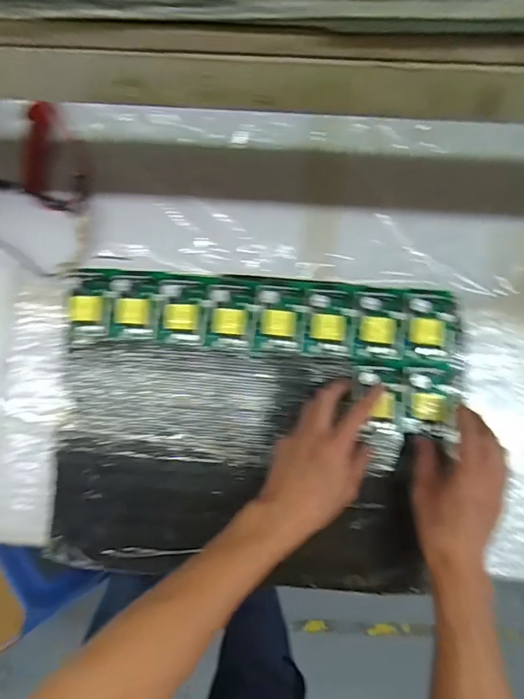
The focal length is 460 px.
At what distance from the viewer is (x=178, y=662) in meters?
0.37

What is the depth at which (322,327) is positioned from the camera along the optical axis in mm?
531

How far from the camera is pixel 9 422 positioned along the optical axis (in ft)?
1.96

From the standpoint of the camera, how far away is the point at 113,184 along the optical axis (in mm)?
628

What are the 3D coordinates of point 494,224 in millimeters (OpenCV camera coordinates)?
(315, -170, 630)

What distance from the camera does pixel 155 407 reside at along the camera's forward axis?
0.56 metres

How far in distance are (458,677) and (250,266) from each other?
0.48 metres

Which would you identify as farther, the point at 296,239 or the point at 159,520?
the point at 296,239

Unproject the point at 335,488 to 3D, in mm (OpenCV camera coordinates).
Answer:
(70, 133, 444)

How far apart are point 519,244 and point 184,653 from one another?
611 mm

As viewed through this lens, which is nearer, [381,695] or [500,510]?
[500,510]

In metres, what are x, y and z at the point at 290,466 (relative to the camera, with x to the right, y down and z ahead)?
(0.028, 0.115, 0.457)

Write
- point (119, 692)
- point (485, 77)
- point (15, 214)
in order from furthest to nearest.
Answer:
1. point (15, 214)
2. point (119, 692)
3. point (485, 77)

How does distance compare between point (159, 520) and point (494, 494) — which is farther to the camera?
point (159, 520)

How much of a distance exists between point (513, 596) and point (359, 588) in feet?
4.93

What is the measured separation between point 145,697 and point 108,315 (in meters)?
0.37

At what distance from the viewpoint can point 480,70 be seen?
0.19 meters

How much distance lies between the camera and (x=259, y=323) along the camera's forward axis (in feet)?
1.77

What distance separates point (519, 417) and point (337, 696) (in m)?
1.12

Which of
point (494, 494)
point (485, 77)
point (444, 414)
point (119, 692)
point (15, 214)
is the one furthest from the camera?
point (15, 214)

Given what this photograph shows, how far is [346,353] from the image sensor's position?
53.4 centimetres

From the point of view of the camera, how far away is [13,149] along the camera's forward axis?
2.054 ft

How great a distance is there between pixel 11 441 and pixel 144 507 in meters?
0.20
